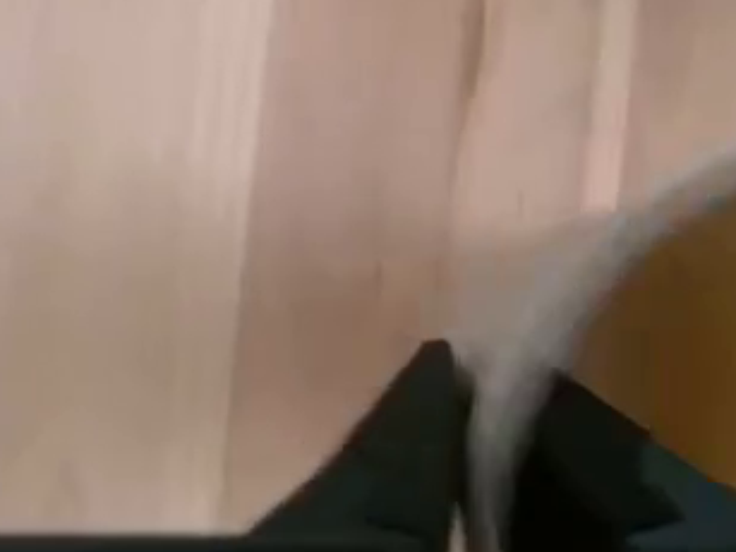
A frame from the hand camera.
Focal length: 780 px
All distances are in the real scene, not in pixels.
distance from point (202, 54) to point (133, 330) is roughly 0.060 meters
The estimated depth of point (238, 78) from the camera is 0.168 meters.
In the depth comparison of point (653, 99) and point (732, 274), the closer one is point (732, 274).
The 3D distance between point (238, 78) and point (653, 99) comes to 0.107 meters.
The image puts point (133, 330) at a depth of 0.161 meters.
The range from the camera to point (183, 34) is 0.164 meters.
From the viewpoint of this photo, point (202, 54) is 0.165 meters away.
